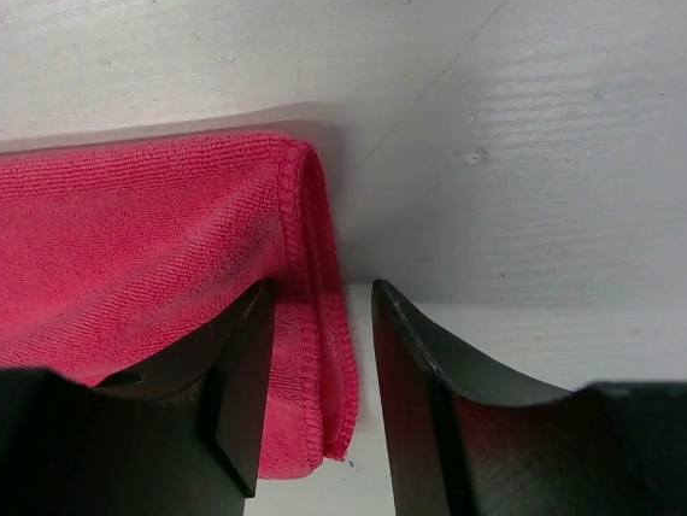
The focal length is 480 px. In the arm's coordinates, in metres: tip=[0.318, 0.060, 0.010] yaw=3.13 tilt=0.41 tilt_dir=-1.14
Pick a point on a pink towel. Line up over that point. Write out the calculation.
Pink towel: pixel (80, 259)
Where the gripper would land: (322, 291)
Error right in the image ≈ -0.083 m
Error up in the image ≈ 0.003 m
Image right, in the arm's axes = (cos(yaw), sin(yaw)) = (cos(3.13), sin(3.13)) = (-1.000, 0.012)
Image up, in the arm's axes = (-sin(yaw), cos(yaw)) = (-0.012, -1.000)
Move = error right * image right + error up * image up = -0.083 * (-1.000, 0.012) + 0.003 * (-0.012, -1.000) = (0.083, -0.004) m
Goal = tip + move = (0.318, 0.060) + (0.083, -0.004) = (0.401, 0.056) m
Distance to move = sqrt(0.083^2 + (-0.004)^2) = 0.083 m
Lined up before the move (within 0.02 m)? 0.083 >= 0.02, so no
